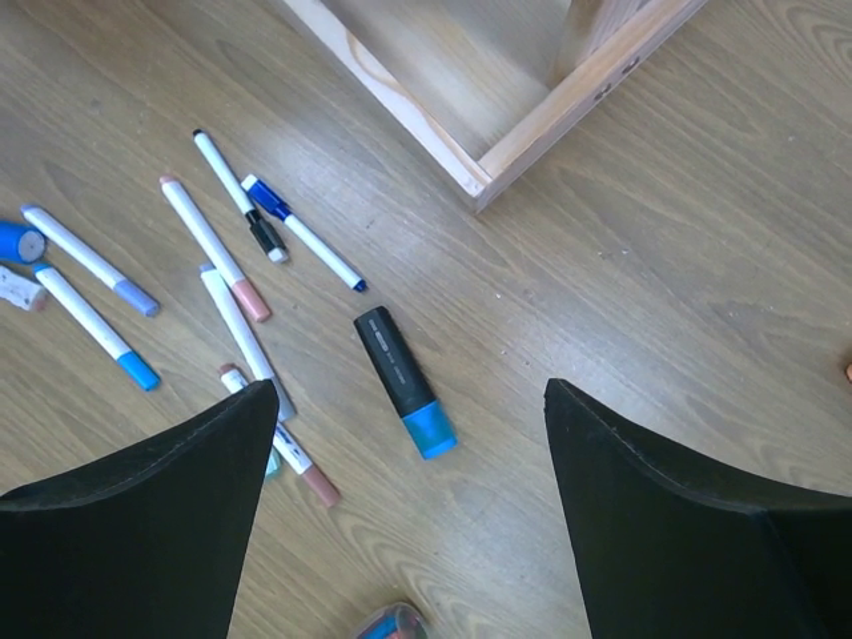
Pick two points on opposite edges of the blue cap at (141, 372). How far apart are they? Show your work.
Physical size ≈ 3.1 cm
Endpoints: (124, 354), (154, 386)
Size in the image = √((154 − 124)² + (386 − 354)²) = 44 px
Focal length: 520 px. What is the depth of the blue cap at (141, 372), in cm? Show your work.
Distance from the camera = focal length × physical size ÷ size in the image = 520 × 3.1 ÷ 44 = 36.6 cm
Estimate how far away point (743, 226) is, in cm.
34.1
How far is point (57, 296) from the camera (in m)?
0.374
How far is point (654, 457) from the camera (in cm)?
8.8
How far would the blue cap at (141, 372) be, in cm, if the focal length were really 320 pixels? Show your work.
Distance from the camera = focal length × physical size ÷ size in the image = 320 × 3.1 ÷ 44 = 22.5 cm
